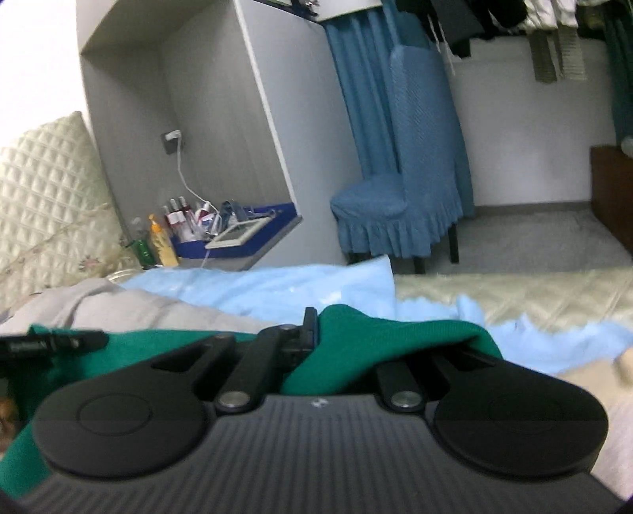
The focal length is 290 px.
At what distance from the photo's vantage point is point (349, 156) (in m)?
1.43

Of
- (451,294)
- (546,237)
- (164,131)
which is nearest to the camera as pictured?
(451,294)

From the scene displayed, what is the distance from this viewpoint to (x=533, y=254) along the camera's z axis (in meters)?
1.12

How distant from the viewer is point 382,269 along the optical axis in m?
0.35

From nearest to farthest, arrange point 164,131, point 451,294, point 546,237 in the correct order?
point 451,294 → point 164,131 → point 546,237

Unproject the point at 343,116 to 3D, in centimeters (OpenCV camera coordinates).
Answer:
(11.6, -66.4, 140.0)

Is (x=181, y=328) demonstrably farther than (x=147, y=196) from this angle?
No

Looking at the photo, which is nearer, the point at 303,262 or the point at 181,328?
the point at 181,328

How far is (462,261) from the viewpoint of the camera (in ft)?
4.13

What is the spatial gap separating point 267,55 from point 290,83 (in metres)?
0.15

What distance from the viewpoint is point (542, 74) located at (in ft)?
2.83

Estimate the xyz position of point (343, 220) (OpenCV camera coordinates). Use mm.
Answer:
(91, -104, 1171)

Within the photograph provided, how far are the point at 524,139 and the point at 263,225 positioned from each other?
146.5 centimetres

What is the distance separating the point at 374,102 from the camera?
1414 millimetres

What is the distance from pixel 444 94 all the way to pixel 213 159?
2.915ft

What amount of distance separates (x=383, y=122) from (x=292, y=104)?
25.77 inches

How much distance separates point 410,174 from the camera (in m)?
0.90

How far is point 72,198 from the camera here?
62.0 centimetres

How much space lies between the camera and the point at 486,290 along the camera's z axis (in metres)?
0.26

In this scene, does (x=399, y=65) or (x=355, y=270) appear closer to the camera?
(x=355, y=270)

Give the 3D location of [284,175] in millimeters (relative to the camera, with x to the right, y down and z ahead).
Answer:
(-119, -232, 944)

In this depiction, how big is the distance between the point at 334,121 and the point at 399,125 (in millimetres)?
540

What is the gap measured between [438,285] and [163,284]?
18.17 inches
